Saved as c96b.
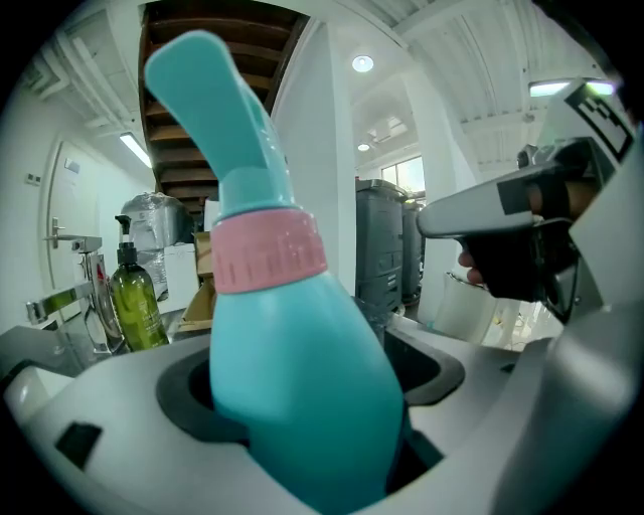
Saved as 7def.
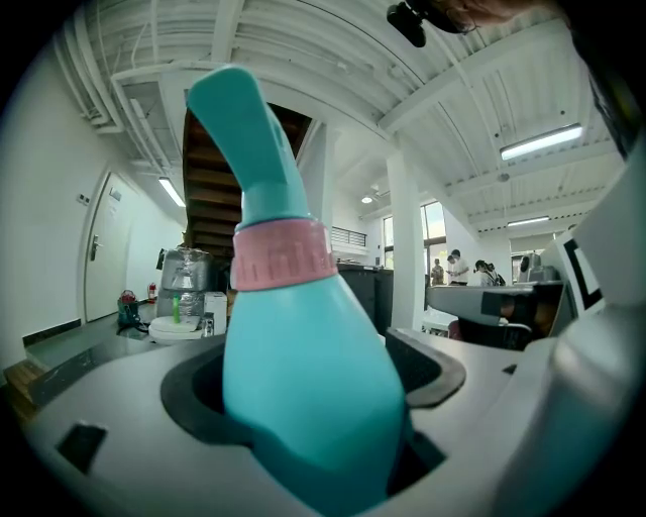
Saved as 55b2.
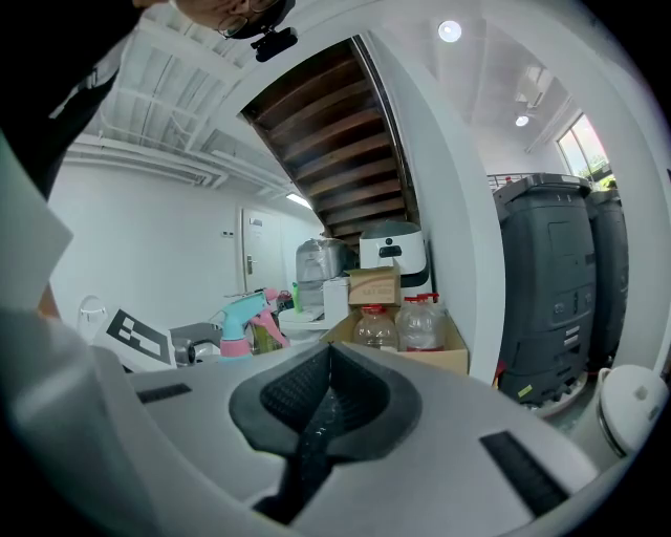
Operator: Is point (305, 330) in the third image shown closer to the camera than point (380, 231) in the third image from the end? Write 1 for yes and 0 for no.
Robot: 0
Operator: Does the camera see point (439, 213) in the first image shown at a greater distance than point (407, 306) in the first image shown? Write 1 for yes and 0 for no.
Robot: 0
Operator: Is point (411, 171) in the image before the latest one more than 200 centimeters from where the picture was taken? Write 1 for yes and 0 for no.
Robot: 0
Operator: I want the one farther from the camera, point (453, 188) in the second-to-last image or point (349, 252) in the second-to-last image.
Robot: Point (349, 252) in the second-to-last image
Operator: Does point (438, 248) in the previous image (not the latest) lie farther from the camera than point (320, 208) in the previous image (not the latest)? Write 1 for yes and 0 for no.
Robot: 1
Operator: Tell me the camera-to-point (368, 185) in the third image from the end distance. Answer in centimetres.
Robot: Around 77.9 centimeters
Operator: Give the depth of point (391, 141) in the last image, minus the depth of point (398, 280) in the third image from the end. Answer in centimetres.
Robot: 19.7 centimeters
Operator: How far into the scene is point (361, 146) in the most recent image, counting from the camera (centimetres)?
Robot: Around 138.6 centimeters
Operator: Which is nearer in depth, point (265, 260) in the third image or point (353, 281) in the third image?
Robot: Point (353, 281) in the third image
